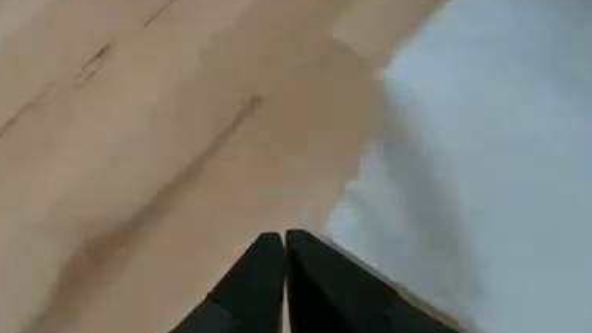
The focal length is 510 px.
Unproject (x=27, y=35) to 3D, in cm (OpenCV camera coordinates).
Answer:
(-14.1, -6.9, 25.2)

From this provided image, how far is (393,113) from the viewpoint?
0.23 meters

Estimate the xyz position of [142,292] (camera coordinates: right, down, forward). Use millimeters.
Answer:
(-62, 51, 198)

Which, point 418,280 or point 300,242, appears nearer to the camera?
point 300,242

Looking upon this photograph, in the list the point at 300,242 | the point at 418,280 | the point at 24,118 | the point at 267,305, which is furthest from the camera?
the point at 24,118

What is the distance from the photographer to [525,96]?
0.23 m

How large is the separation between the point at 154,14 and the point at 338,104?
10.7 cm

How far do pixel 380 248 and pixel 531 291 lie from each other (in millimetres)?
55

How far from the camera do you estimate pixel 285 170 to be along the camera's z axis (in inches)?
8.70

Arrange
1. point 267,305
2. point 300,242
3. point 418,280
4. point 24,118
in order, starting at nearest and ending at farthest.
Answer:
point 267,305 < point 300,242 < point 418,280 < point 24,118

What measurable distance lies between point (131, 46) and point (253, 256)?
7.60 inches

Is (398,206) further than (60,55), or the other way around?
(60,55)

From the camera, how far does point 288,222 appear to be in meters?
0.21

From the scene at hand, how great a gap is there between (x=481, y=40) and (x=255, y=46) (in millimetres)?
105

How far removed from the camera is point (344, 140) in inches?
8.95

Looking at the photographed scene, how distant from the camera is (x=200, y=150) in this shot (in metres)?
0.23

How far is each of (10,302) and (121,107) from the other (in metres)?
0.10

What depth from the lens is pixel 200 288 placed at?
0.20 meters

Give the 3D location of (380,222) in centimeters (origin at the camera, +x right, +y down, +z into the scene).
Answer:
(3.3, 2.2, 21.0)

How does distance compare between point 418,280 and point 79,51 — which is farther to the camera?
point 79,51

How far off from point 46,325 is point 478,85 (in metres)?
0.21

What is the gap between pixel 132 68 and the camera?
0.798 feet

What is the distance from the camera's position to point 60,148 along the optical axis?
0.738 ft
